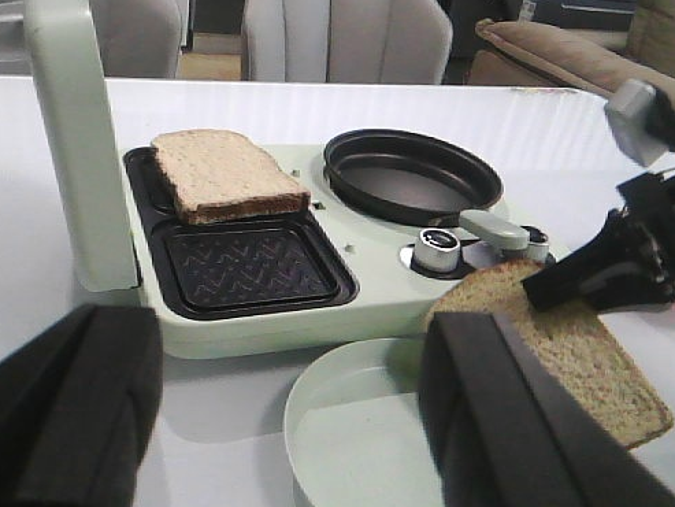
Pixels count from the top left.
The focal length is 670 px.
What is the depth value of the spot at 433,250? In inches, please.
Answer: 19.4 inches.
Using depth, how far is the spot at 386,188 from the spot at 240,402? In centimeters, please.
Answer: 26.0 centimeters.
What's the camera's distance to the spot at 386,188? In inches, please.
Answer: 24.3 inches.
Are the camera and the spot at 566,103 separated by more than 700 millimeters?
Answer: Yes.
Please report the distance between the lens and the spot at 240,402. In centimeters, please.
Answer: 44.1 centimeters.
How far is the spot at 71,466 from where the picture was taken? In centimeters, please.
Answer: 7.7 centimeters.
